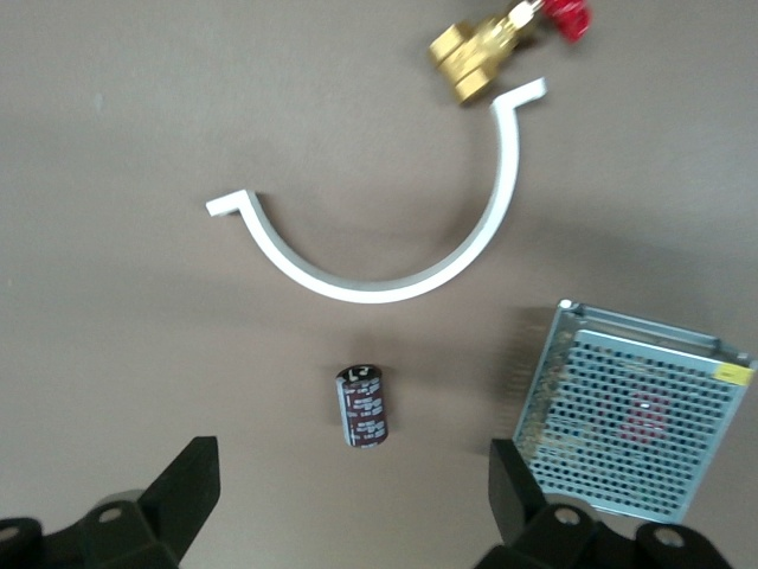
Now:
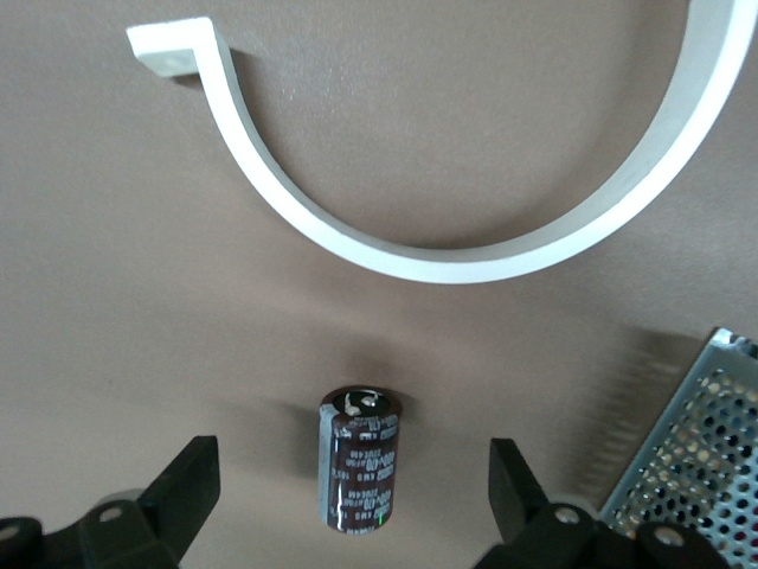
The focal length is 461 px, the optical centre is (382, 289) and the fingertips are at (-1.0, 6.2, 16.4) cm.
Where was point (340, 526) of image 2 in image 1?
[356, 444]
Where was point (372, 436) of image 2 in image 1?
[365, 390]
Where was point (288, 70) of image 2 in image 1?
[290, 197]
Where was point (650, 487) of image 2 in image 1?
[539, 401]
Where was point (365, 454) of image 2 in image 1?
[362, 400]
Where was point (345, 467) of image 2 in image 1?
[353, 410]
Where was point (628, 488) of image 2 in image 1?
[529, 404]
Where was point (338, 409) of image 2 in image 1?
[345, 379]
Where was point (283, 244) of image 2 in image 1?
[300, 292]
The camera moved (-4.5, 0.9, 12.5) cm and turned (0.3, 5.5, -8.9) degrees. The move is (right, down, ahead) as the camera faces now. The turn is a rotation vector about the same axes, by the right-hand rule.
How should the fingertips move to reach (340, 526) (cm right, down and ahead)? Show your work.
In image 1: (356, 444)
Lens distortion: small
Corrected for the turn = (356, 444) rotated by (-0.3, -5.5, 8.9) degrees = (287, 439)
Shift in y = 439 - 526 = -87 px
Pixels from centre = 439 - 289 = 150 px
Depth = (focal length * move down - pixels from centre * move ahead) / shift = (461 * 0.9 - 150 * 12.5) / (-87) = (414.9 - 1875) / (-87) = -1460.1 / (-87) = 16.8 cm
Right of the camera = (x - centre x) * depth / focal length = (340 - 382) * 16.8 / 461 = -1.5 cm
Down from the camera = (y - centre y) * depth / focal length = (526 - 289) * 16.8 / 461 = 8.6 cm
Offset = (right, down, depth) - fingertips = (-1.5, 8.6, 16.8) - (-1.0, 6.2, 16.4) = (-0.5, 2.4, 0.4) cm
Between the fingers? no
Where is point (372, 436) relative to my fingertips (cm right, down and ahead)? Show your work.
In image 1: (365, 390)
Lens distortion: small
Corrected for the turn = (365, 390) rotated by (-0.3, -5.5, 8.9) degrees = (305, 386)
Shift in x = 305 - 372 = -67 px
Pixels from centre = 305 - 382 = -77 px
Depth = (focal length * move right - pixels from centre * move ahead) / shift = (461 * (-4.5) - (-77) * 12.5) / (-67) = (-2074.5 - (-962.5)) / (-67) = -1112 / (-67) = 16.6 cm
Right of the camera = (x - centre x) * depth / focal length = (372 - 382) * 16.6 / 461 = -0.4 cm
Down from the camera = (y - centre y) * depth / focal length = (436 - 289) * 16.6 / 461 = 5.3 cm
Offset = (right, down, depth) - fingertips = (-0.4, 5.3, 16.6) - (-1.0, 6.2, 16.4) = (0.6, -0.9, 0.2) cm
Between the fingers? yes
